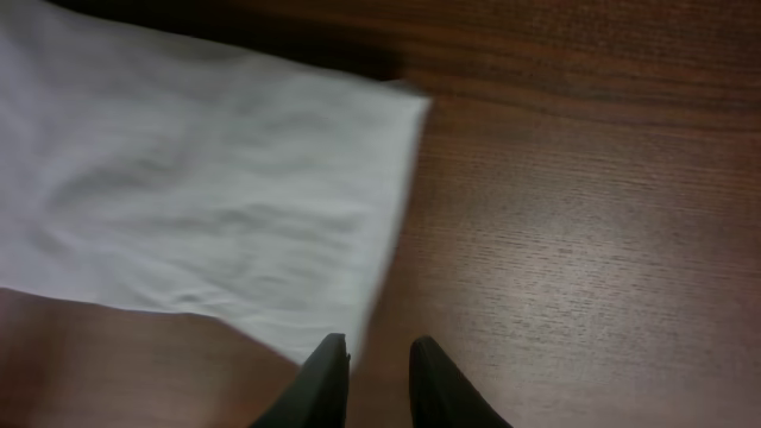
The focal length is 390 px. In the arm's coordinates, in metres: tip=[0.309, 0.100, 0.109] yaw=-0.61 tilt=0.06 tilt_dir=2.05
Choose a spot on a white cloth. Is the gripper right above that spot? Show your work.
White cloth: at (207, 158)
Where the gripper would land: (390, 192)
Offset right in the picture ≈ -0.097 m
Offset up in the picture ≈ 0.016 m
Picture right, in the arm's axes = (cos(yaw), sin(yaw)) = (cos(-0.61), sin(-0.61)) = (0.820, -0.573)
Picture up, in the arm's axes = (-sin(yaw), cos(yaw)) = (0.573, 0.820)
Move = offset right × picture right + offset up × picture up = -0.097 × (0.820, -0.573) + 0.016 × (0.573, 0.820) = (-0.070, 0.069) m
Goal = tip + move = (0.309, 0.100) + (-0.070, 0.069) = (0.239, 0.169) m
Distance to move = √((-0.070)² + 0.069²) = 0.098 m
Lined up (within 0.02 m)? 0.098 ≥ 0.02, so no
